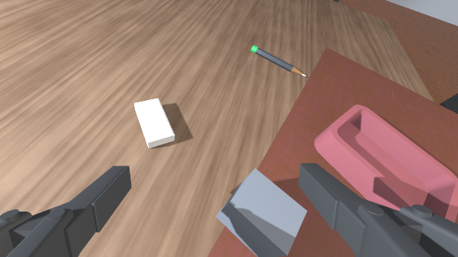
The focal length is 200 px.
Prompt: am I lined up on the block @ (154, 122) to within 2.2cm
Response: no

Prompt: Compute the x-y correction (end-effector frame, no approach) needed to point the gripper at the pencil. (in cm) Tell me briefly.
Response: Slide 9cm to the right and 7cm up.

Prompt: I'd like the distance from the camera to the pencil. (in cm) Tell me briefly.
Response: Looks like 29cm.

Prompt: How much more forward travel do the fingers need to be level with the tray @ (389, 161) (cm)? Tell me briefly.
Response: 11cm or so.

